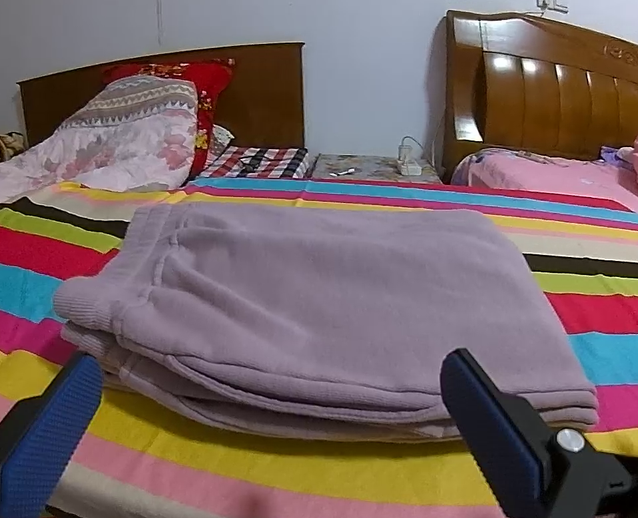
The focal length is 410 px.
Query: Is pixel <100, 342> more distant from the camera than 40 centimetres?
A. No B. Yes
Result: A. No
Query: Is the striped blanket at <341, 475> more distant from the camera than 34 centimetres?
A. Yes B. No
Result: B. No
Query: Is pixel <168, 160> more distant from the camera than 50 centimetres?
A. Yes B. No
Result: A. Yes
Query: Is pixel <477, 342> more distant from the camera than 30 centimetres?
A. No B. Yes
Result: A. No
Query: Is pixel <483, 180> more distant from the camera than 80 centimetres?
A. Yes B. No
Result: A. Yes
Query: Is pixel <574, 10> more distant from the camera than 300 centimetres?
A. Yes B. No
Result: B. No
